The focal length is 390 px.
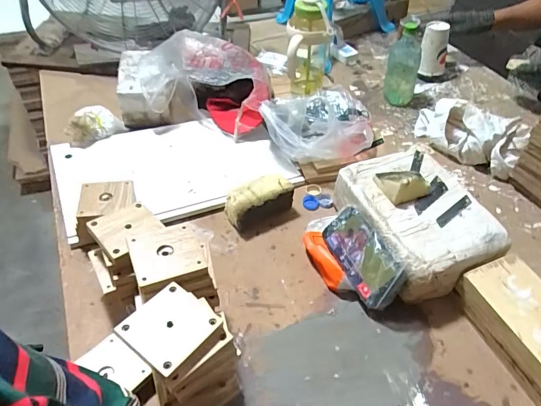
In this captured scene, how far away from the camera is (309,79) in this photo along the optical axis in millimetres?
1008

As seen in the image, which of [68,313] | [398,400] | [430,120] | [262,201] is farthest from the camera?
[430,120]

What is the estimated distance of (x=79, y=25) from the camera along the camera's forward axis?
3.493ft

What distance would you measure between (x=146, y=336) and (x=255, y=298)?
24.8cm

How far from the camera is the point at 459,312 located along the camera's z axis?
0.623 metres

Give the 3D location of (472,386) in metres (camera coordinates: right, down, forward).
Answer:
(0.298, 0.270, 0.546)

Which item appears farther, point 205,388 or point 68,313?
point 68,313

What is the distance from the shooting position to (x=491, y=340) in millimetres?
573

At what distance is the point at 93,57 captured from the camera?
112.9 centimetres

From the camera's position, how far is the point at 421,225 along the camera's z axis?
0.631m

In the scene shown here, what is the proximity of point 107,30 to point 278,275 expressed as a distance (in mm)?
830

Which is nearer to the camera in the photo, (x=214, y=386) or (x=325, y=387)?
(x=214, y=386)

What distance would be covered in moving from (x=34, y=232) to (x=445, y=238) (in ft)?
5.844

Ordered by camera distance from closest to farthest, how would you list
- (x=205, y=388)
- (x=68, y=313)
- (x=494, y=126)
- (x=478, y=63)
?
(x=205, y=388), (x=68, y=313), (x=494, y=126), (x=478, y=63)

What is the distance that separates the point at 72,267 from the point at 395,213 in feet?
1.786

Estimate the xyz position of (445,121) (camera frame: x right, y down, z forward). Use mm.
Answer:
(411, -190, 886)

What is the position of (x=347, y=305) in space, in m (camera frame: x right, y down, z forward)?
(0.129, 0.172, 0.637)

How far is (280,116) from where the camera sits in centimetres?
81.6

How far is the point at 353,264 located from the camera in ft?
2.120

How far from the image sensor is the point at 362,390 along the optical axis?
1.781ft

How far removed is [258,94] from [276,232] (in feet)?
1.040

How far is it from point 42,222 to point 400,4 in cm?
175.9

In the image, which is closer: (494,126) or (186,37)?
(494,126)
